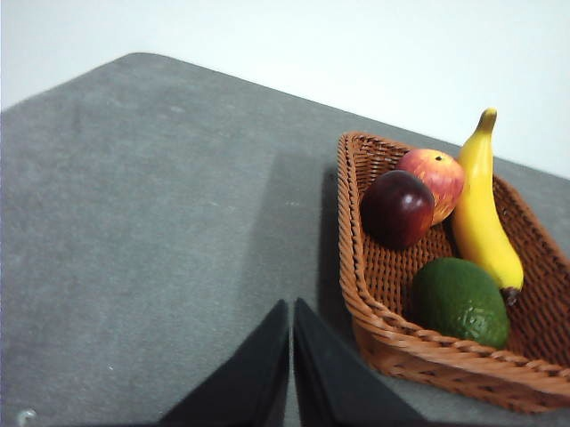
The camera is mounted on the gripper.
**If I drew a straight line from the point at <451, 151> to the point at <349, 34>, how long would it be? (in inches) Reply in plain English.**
10.2 inches or so.

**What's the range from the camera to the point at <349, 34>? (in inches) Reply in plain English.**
Close to 25.2 inches.

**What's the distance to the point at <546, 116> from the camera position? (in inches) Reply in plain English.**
It's roughly 27.3 inches from the lens.

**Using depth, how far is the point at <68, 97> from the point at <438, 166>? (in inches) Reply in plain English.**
Roughly 15.8 inches.

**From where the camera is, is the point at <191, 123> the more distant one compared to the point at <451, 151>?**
No

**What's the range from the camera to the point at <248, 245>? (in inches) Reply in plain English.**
Its depth is about 12.9 inches.

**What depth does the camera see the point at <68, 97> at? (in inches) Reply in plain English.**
Its depth is about 17.8 inches.

